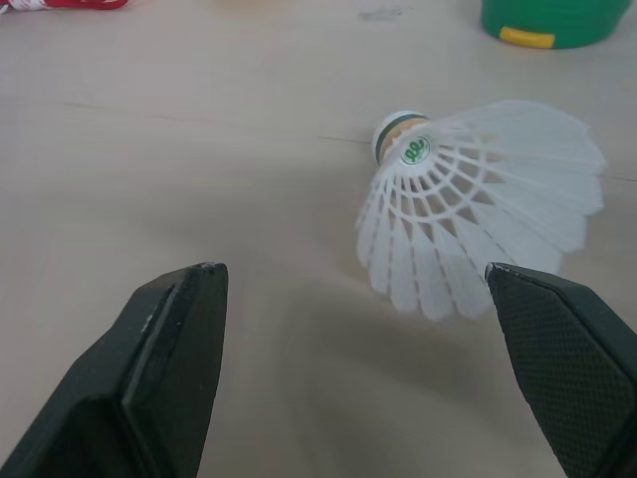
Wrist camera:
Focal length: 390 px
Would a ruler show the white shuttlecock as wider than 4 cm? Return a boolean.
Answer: true
